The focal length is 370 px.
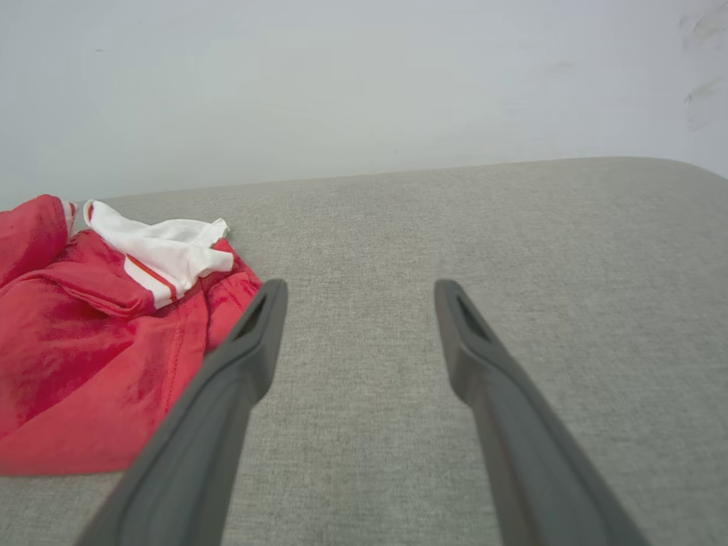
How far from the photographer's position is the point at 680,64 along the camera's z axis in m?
0.49

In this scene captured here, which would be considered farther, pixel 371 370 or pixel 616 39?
pixel 616 39

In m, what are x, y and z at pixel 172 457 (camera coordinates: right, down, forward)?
(-0.031, 0.030, 0.059)

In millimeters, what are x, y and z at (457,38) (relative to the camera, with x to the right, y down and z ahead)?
(123, -310, 482)

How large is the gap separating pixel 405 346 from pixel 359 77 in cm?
44.0

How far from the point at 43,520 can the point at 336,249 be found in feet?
0.72

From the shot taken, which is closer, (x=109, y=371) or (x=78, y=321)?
(x=109, y=371)

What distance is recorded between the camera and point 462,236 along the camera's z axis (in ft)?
0.94

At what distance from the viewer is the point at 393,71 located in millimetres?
508

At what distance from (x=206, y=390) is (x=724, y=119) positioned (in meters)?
0.77

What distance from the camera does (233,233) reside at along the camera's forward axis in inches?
12.64

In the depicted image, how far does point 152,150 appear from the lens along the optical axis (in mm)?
584

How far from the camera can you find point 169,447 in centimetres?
6.0

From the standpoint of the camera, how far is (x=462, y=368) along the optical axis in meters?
0.08

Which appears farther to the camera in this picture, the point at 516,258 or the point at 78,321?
the point at 516,258

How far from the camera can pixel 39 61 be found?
50.8 cm

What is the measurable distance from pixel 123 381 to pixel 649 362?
0.861ft
